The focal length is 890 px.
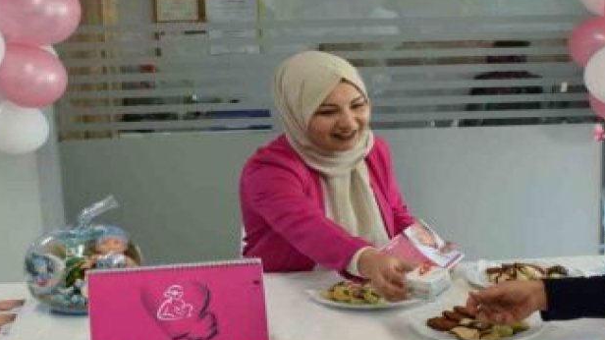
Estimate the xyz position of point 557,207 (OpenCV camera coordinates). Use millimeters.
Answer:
(1112, 165, 3851)

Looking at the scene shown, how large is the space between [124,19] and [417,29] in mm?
1189

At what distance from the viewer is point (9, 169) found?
11.3ft

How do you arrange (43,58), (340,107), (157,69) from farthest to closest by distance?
(157,69) → (43,58) → (340,107)

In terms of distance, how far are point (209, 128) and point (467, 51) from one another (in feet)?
3.64

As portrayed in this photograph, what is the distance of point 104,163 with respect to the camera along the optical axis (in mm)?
3730

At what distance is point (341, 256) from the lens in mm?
1968

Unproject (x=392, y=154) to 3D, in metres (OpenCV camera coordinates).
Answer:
(0.38, -0.06, 3.74)

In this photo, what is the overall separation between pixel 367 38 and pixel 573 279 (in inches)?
82.5

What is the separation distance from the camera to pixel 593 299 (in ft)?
5.54

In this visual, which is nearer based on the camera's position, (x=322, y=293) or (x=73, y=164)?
(x=322, y=293)

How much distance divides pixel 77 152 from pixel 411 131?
139 cm

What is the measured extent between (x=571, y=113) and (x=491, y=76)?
384mm

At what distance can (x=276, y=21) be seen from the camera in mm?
3629

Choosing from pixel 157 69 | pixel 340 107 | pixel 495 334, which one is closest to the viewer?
pixel 495 334

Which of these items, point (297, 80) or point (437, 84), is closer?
point (297, 80)

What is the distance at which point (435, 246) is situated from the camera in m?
1.85

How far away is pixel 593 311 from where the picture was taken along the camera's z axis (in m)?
1.70

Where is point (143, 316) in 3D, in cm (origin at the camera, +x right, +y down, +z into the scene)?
(-27, 25, 154)

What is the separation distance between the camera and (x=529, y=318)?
1.71 meters

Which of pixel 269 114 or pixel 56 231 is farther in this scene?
pixel 269 114

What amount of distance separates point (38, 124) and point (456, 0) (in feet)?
5.70

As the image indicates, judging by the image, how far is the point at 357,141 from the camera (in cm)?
232
